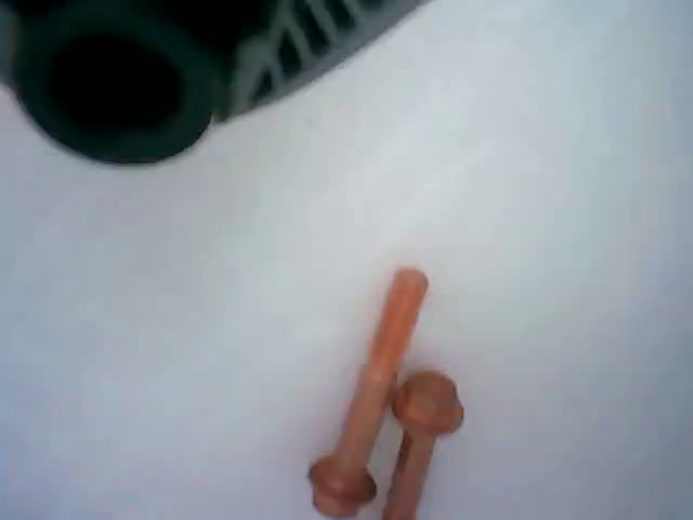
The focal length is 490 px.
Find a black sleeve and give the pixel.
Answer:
(109, 88)

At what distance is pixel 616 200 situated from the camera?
8.5 cm
